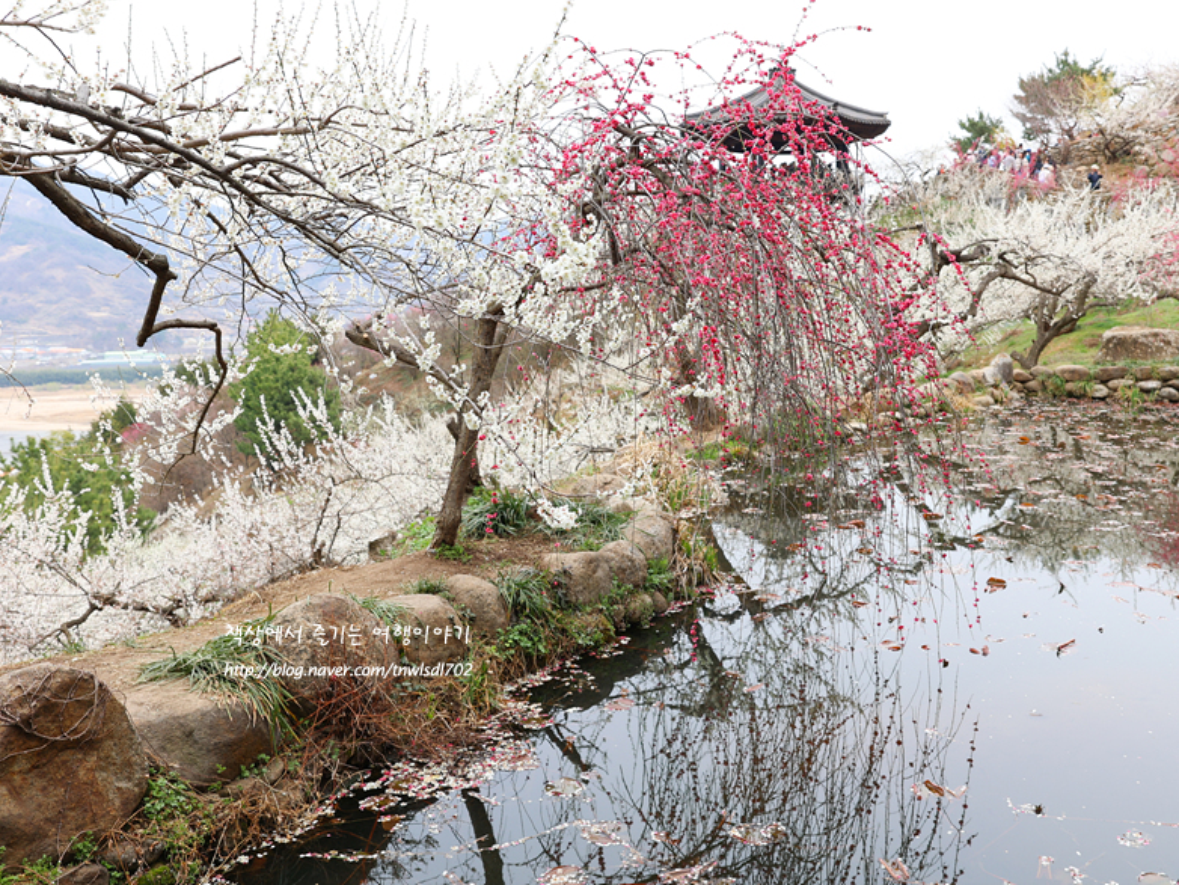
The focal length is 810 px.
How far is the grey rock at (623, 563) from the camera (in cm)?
493.0
